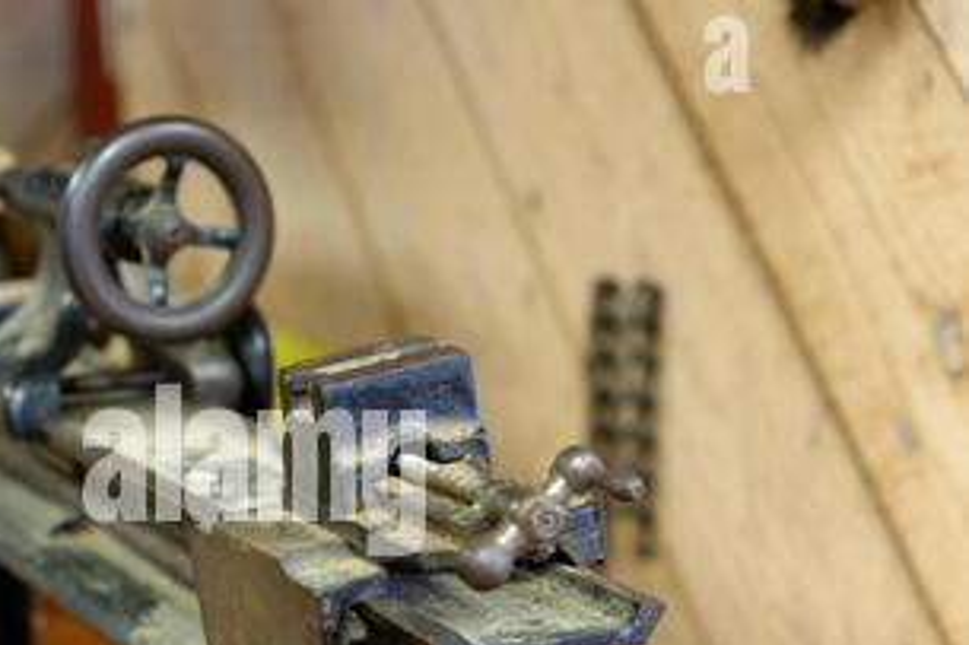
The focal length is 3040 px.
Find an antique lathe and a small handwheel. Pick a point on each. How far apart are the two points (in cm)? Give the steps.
Antique lathe: at (198, 535), depth ≈ 161.0 cm
Small handwheel: at (163, 230), depth ≈ 175.7 cm
Difference across the image ≈ 17.6 cm
Depth difference = 175.7 − 161.0 = 14.7 cm
Straight-line distance = √(difference across the image² + depth difference²) = √(17.6² + 14.7²) = 22.9 cm
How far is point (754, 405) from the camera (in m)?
1.98
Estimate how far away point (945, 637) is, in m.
1.82
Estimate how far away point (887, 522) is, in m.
1.86
